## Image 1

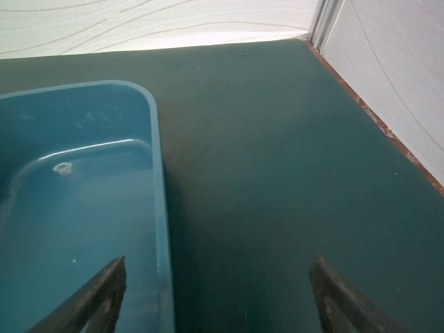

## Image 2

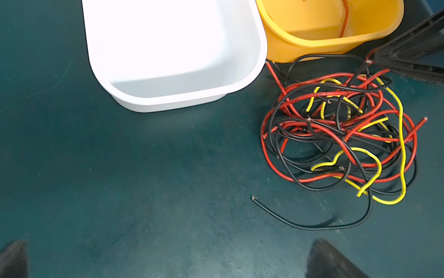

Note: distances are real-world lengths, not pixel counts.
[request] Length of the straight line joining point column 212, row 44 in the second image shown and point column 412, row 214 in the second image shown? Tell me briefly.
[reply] Roughly 10.5 in in a straight line.
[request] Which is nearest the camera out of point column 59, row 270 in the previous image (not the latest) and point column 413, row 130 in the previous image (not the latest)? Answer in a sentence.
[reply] Point column 59, row 270 in the previous image (not the latest) is closer.
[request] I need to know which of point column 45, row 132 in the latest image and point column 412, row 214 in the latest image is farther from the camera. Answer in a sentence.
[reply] Point column 412, row 214 in the latest image is the farther one.
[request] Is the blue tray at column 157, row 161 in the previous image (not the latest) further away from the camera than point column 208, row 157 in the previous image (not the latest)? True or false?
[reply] False.
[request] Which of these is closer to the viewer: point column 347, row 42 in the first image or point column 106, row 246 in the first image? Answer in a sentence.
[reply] The nearer one is point column 106, row 246 in the first image.
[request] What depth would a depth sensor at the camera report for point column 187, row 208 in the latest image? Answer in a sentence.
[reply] The camera is 11.3 in from point column 187, row 208 in the latest image.
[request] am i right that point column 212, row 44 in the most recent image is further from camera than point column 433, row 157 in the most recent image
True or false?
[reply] False.
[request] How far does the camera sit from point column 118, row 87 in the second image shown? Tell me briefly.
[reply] Estimated at 11.1 in.
